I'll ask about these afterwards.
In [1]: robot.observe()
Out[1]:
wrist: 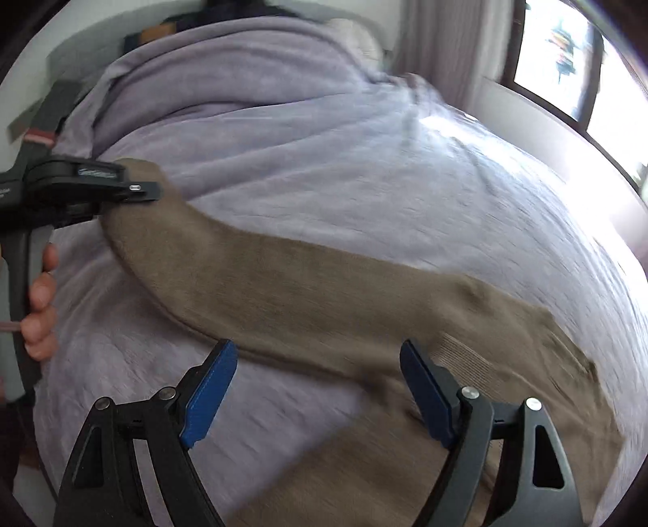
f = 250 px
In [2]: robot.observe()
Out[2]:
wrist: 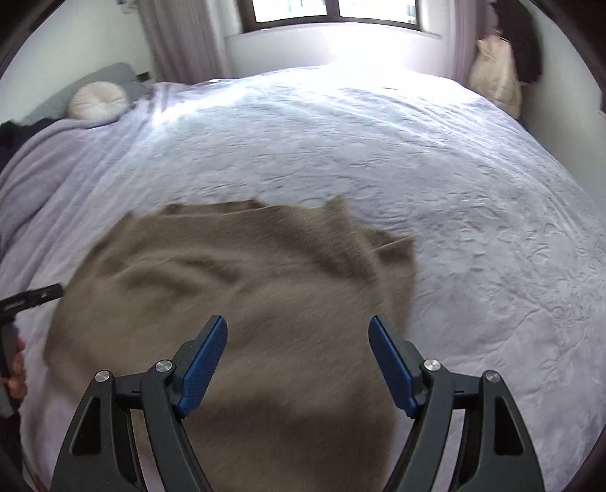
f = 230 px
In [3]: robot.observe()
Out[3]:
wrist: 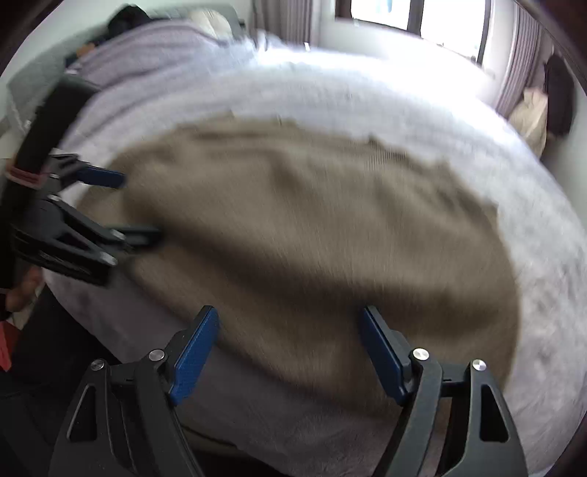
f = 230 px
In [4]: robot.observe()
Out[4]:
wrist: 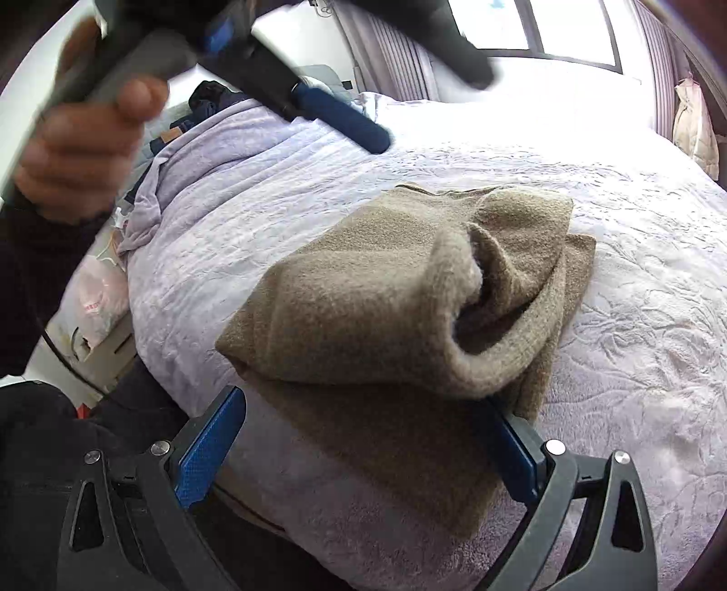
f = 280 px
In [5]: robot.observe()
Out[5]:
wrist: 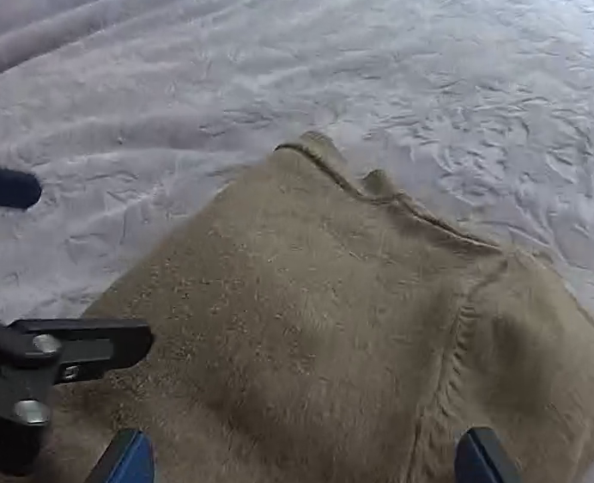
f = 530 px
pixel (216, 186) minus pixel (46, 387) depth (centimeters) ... 20.0
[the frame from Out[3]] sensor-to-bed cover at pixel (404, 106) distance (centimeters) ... 38.4
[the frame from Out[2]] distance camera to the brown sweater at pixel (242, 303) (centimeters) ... 19.7
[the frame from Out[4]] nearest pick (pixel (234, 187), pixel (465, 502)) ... pixel (465, 502)
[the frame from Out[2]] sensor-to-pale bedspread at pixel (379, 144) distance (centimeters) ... 33.2
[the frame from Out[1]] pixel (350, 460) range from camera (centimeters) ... 13.4
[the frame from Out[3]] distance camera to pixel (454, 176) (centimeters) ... 17.1
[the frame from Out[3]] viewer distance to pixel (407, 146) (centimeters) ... 27.0
